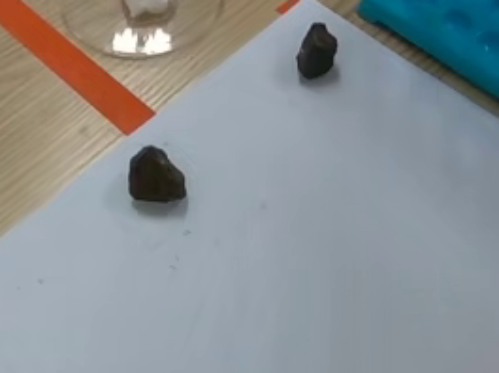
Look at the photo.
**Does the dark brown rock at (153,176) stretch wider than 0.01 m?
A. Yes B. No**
A. Yes

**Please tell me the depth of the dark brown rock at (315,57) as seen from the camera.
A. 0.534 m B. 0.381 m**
B. 0.381 m

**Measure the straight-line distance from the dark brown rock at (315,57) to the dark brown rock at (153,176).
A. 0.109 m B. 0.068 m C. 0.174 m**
A. 0.109 m

